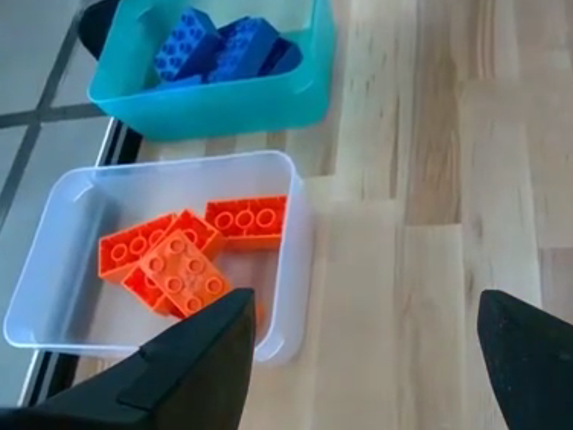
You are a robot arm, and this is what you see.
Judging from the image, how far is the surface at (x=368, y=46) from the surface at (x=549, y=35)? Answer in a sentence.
I get 14 cm.
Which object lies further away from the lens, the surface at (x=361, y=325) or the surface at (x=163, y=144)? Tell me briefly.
Looks like the surface at (x=163, y=144).
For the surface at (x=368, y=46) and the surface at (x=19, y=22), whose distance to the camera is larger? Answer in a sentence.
The surface at (x=19, y=22) is more distant.
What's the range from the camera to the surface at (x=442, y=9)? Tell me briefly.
39 cm.
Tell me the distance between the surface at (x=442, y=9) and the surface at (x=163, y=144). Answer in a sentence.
My estimate is 26 cm.
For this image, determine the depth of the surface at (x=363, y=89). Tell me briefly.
Looks like 39 cm.
